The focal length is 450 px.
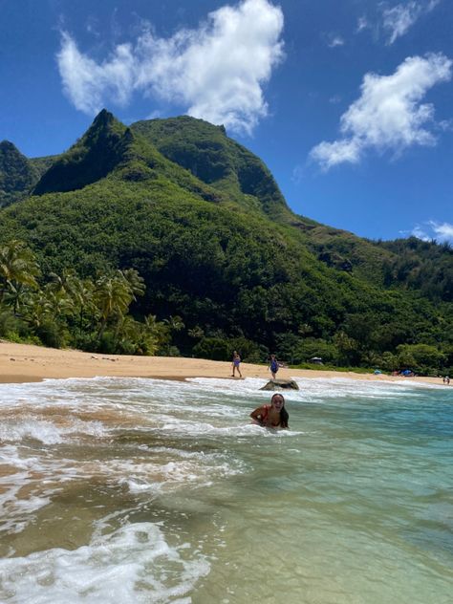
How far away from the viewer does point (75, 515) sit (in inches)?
182

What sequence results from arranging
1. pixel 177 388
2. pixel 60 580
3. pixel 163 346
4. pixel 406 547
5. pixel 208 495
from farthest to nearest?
pixel 163 346, pixel 177 388, pixel 208 495, pixel 406 547, pixel 60 580

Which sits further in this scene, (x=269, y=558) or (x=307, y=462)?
(x=307, y=462)

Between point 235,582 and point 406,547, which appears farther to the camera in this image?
point 406,547

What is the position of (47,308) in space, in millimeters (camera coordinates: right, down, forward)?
(-18403, 638, 46062)

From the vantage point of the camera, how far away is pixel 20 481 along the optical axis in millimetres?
5617

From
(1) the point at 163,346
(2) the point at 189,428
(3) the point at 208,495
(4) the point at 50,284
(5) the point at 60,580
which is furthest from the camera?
(1) the point at 163,346

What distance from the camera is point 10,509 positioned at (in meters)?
4.66

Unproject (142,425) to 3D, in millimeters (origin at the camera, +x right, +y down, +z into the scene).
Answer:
(-1875, 2774, 10055)

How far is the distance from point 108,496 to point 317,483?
3.00 metres

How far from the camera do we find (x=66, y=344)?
4366 centimetres

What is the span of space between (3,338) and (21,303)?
432 inches

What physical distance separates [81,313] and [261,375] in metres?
25.4

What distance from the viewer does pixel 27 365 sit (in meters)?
22.9

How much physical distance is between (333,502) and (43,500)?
3480mm

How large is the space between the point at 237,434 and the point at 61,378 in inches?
482

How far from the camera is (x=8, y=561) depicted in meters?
3.62

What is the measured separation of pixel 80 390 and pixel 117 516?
39.7 ft

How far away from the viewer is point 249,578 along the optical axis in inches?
143

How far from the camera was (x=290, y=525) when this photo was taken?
482 centimetres

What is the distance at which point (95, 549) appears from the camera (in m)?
3.96

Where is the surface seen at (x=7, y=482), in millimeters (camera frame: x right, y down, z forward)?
(-2720, 2234, 5562)

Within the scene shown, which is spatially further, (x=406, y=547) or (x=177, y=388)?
(x=177, y=388)
